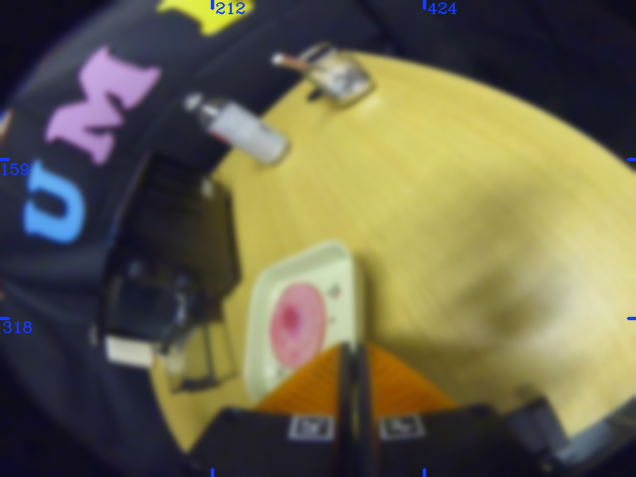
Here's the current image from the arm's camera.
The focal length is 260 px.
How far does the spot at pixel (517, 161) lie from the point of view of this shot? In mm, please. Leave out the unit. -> 164
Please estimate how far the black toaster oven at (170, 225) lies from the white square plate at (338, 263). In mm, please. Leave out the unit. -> 248
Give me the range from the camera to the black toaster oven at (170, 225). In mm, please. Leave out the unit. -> 315
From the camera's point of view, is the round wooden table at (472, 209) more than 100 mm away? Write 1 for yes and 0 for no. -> 1
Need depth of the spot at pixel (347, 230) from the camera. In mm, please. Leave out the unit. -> 267
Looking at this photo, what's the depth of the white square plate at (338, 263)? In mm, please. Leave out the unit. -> 204
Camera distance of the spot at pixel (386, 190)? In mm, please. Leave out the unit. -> 251
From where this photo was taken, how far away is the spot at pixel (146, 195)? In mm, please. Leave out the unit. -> 310
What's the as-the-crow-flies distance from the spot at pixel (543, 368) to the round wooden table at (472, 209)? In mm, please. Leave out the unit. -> 154
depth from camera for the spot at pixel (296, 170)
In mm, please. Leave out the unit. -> 373
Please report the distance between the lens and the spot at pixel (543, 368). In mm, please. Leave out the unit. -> 104
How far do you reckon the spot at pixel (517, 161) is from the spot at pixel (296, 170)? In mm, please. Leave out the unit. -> 290
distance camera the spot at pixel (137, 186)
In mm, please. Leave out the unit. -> 305
